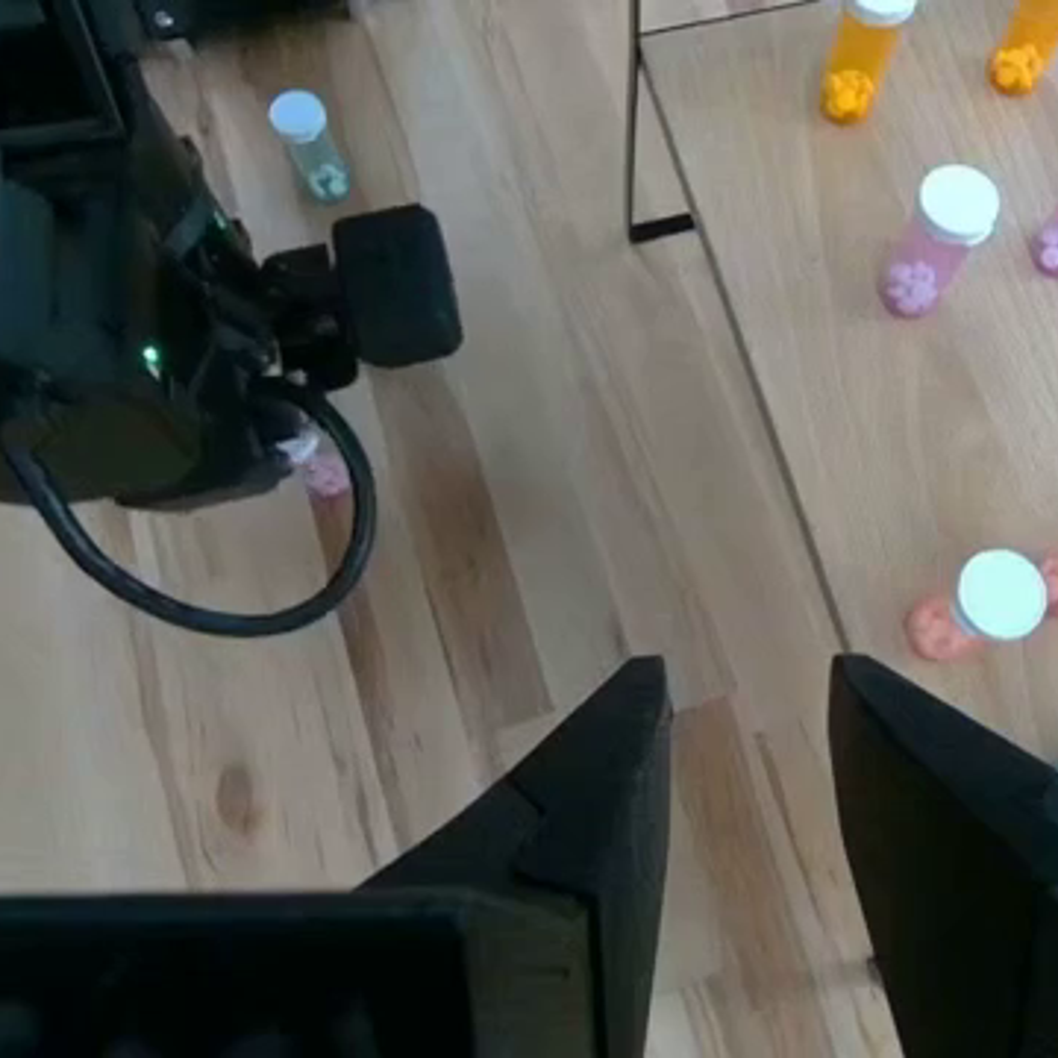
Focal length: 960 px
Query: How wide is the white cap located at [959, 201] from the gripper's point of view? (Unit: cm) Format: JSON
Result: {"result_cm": 2.6}
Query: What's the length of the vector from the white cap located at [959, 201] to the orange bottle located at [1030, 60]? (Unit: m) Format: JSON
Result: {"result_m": 0.123}
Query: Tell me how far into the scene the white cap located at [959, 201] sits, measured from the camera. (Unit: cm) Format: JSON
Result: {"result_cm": 31.2}
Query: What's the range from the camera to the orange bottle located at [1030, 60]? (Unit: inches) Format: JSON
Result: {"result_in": 15.2}
